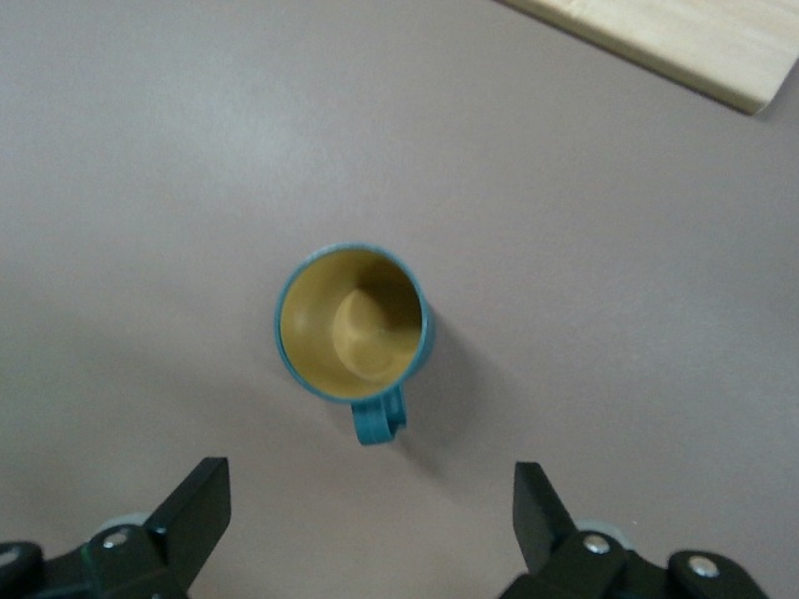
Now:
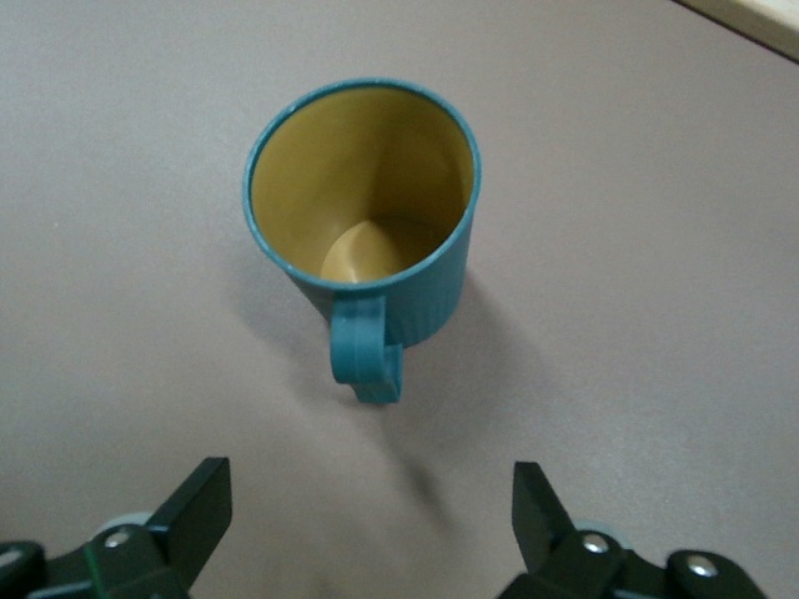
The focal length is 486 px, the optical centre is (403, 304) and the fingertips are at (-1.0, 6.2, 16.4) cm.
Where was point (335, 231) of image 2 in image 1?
[334, 307]
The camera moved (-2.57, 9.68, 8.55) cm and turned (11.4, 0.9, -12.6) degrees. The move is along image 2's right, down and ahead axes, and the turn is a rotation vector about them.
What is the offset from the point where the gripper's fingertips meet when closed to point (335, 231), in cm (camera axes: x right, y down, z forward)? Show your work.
In image 1: (334, 307)
Lens distortion: small
Corrected for the turn = (334, 307) rotated by (-11.4, -0.9, 12.6) degrees = (315, 388)
Shift in y = 388 − 231 = 157 px
Pixels from centre = 388 − 304 = 84 px
Depth = (focal length × move down − pixels from centre × move ahead) / shift = (486 × 9.68 − 84 × 8.55) / 157 = (4704.48 − 718.2) / 157 = 3986.28 / 157 = 25.4 cm
Right of the camera = (x − centre x) × depth / focal length = (335 − 403) × 25.4 / 486 = -3.6 cm
Down from the camera = (y − centre y) × depth / focal length = (231 − 304) × 25.4 / 486 = -3.8 cm
Offset = (right, down, depth) − fingertips = (-3.6, -3.8, 25.4) − (-1.0, 6.2, 16.4) = (-2.6, -10.0, 9.0) cm
Between the fingers? no
